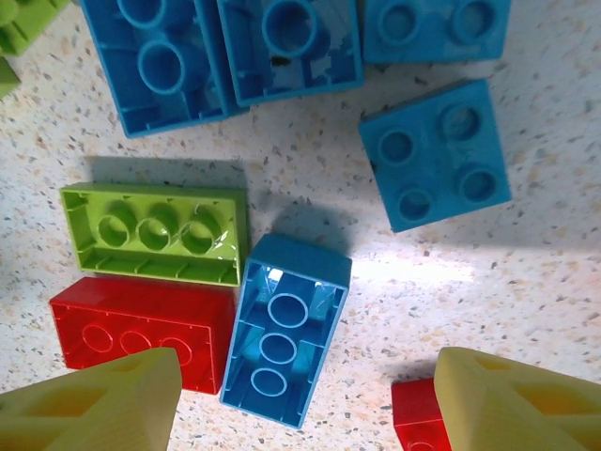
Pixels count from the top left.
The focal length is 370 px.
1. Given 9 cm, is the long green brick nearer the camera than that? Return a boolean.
False
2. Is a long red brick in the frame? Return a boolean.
True
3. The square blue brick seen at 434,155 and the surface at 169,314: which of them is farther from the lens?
The surface at 169,314
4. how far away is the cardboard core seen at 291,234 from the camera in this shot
Can't see any cardboard core
